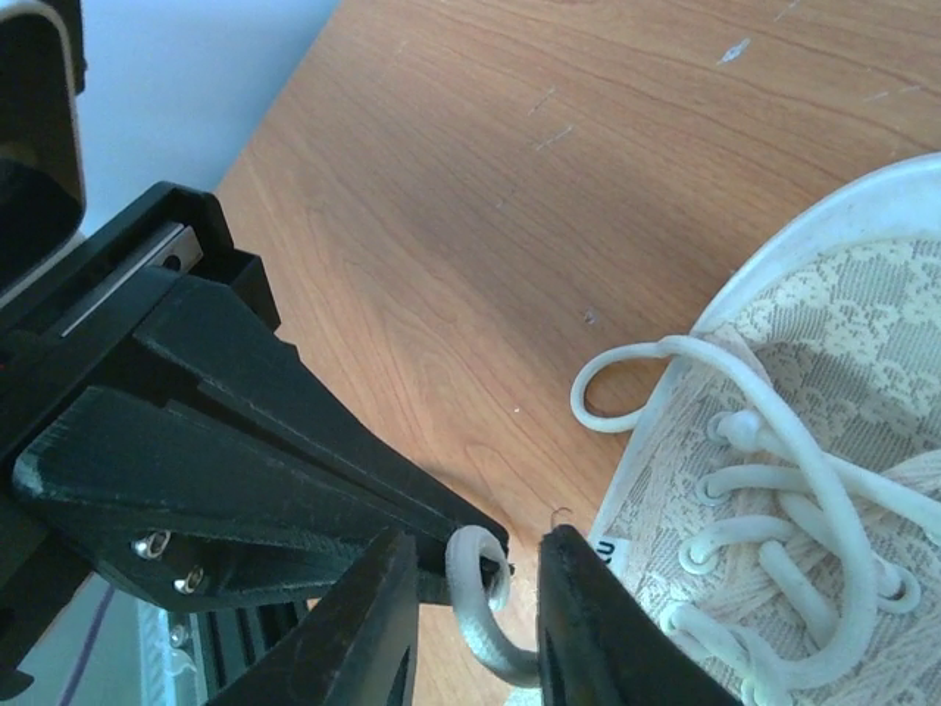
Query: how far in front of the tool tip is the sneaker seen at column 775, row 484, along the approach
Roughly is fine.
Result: around 3 centimetres
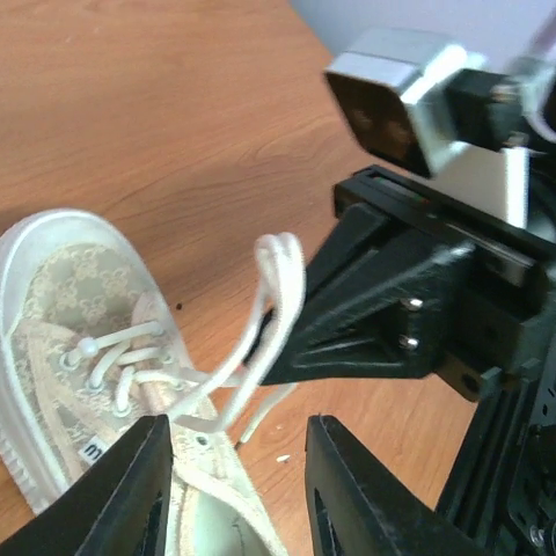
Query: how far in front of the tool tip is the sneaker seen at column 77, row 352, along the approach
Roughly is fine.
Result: around 10 centimetres
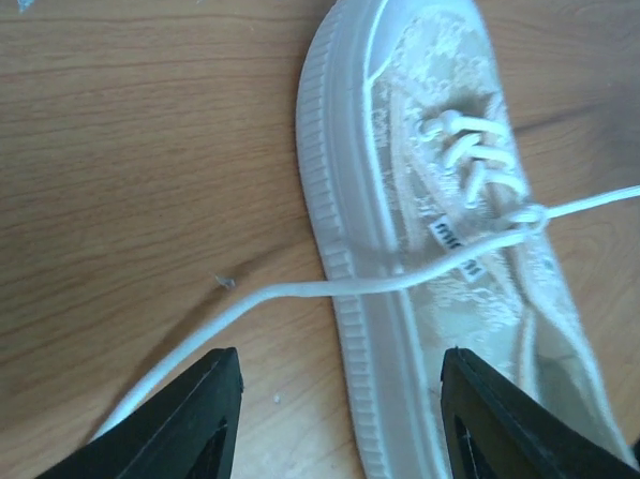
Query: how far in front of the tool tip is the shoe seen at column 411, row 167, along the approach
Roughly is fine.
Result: around 8 centimetres
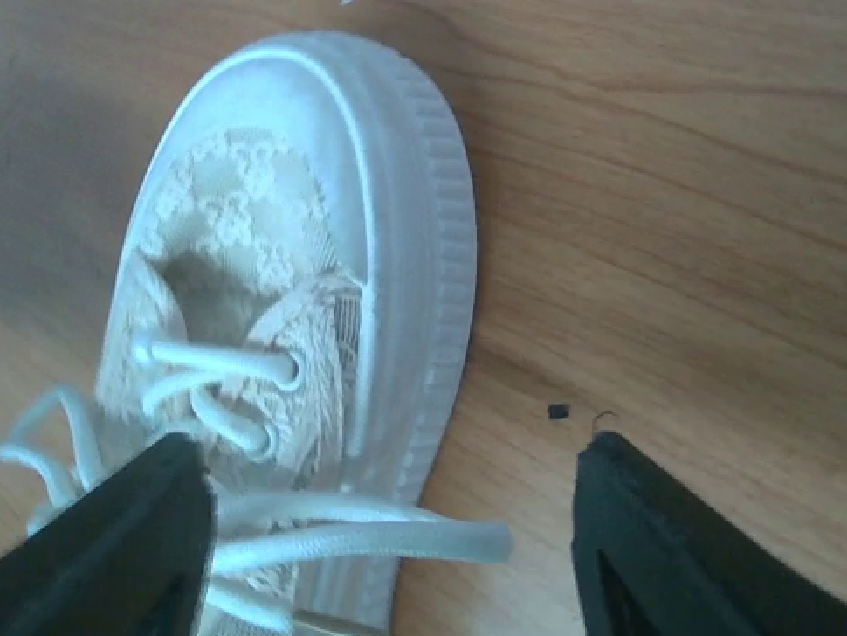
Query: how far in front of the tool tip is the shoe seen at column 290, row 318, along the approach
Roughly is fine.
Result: around 5 centimetres
